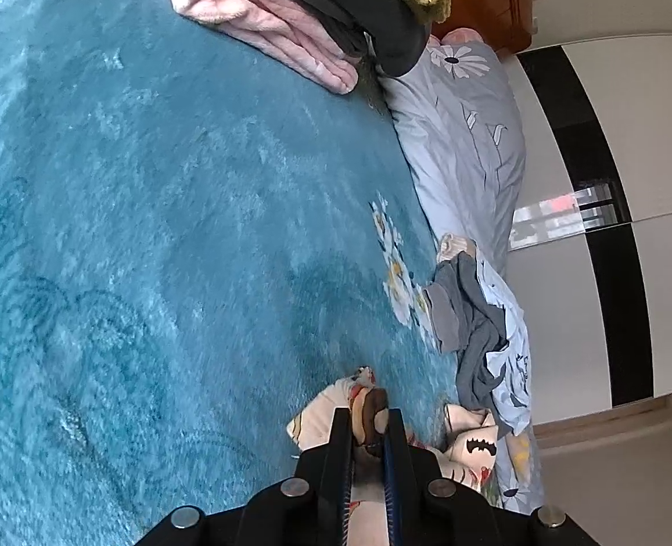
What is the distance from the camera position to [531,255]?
1669 millimetres

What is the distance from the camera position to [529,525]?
0.187 feet

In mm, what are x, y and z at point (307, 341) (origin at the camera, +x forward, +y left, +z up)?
(242, 20, -46)

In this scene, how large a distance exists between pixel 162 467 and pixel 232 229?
0.457 feet

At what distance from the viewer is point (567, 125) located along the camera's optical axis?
1.475 metres

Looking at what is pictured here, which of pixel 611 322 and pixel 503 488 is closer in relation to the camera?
pixel 503 488

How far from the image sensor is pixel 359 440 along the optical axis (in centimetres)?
11.0

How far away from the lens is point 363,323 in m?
0.329

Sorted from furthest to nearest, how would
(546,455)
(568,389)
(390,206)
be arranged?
(546,455)
(568,389)
(390,206)

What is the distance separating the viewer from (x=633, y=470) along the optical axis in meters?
2.009

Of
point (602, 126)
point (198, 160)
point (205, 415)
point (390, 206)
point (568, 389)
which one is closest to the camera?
point (205, 415)

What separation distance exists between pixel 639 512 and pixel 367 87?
347.2 cm

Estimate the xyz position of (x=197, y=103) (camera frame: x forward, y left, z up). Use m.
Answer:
(0.208, 0.093, 0.116)

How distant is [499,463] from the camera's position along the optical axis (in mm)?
669

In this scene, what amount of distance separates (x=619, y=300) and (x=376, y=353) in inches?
71.90

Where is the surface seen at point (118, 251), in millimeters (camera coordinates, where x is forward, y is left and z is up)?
(139, 97, 13)

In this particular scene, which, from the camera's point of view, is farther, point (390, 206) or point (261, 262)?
point (390, 206)

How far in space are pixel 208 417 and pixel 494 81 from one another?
124.9cm

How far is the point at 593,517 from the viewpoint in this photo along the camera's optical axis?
1.871 meters

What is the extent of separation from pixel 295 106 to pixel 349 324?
0.741 ft

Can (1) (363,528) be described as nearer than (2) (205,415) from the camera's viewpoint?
No

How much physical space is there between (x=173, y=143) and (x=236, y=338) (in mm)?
119

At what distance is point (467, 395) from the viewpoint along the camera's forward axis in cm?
56.3
